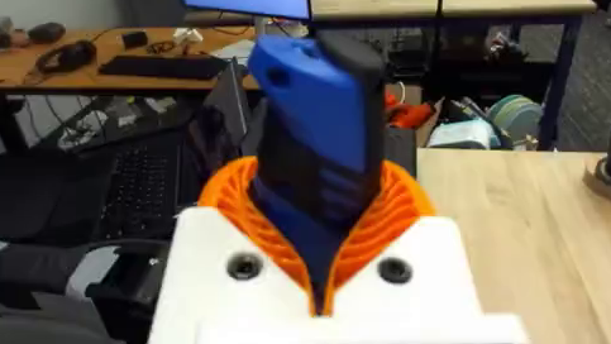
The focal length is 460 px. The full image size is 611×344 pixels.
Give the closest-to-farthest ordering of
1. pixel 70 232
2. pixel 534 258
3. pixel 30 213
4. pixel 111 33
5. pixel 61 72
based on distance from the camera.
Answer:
pixel 534 258 < pixel 70 232 < pixel 30 213 < pixel 61 72 < pixel 111 33

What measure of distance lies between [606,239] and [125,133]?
103.04 inches

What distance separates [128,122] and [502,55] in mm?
2220

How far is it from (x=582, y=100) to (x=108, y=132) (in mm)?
2903

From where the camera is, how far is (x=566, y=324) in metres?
0.575

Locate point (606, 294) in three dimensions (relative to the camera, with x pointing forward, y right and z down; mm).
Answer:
(609, 389, 157)

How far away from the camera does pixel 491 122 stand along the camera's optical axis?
103.7 cm

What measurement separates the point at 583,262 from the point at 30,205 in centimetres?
157.2

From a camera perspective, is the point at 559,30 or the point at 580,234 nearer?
the point at 580,234

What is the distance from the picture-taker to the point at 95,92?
60.29 inches

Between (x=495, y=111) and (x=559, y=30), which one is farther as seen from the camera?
(x=559, y=30)

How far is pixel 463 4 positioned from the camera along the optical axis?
2056 millimetres

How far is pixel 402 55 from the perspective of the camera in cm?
287.5

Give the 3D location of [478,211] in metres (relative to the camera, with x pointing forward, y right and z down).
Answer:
(0.757, 0.281, 0.064)

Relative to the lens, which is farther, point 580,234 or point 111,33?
point 111,33

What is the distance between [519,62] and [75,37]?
2060 millimetres

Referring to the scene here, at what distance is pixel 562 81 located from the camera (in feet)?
7.009

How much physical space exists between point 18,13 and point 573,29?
278.8 cm

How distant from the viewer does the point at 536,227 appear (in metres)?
0.718

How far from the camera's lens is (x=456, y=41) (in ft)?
8.025

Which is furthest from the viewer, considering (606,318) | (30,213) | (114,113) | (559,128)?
(114,113)

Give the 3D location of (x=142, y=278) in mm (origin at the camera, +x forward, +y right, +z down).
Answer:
(408, -142, 93)

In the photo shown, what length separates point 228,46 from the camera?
5.888 ft
